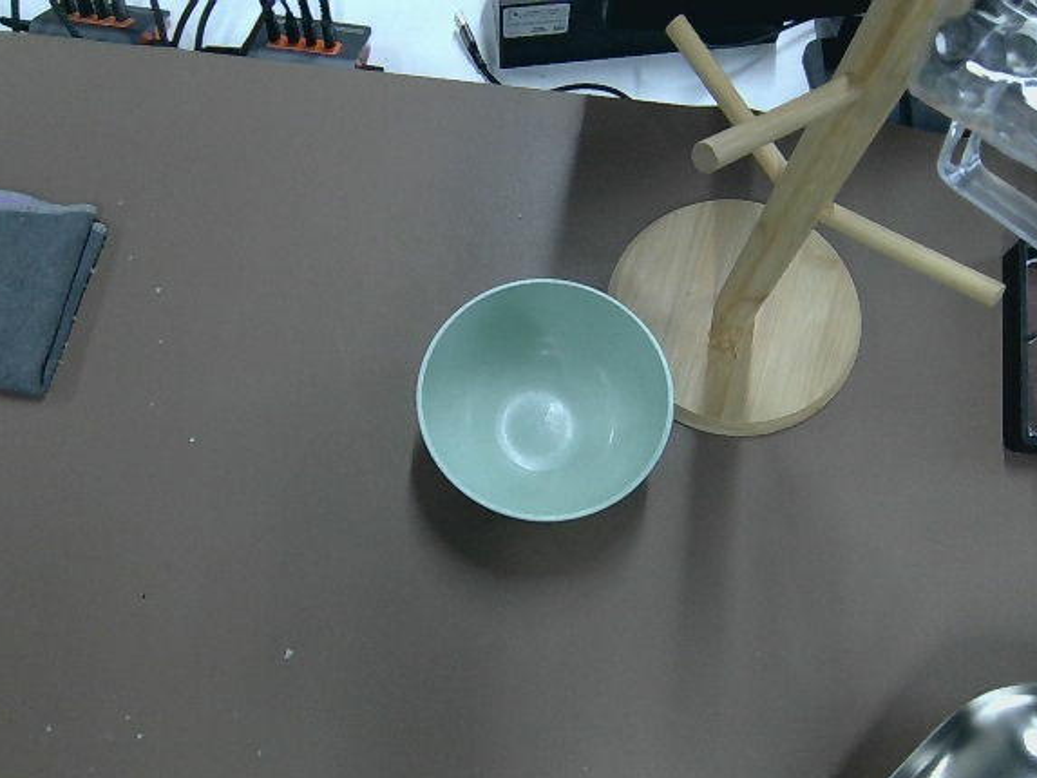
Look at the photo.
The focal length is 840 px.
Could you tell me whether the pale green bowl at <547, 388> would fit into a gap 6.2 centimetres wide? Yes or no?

No.

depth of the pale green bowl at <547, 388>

Around 49 centimetres.

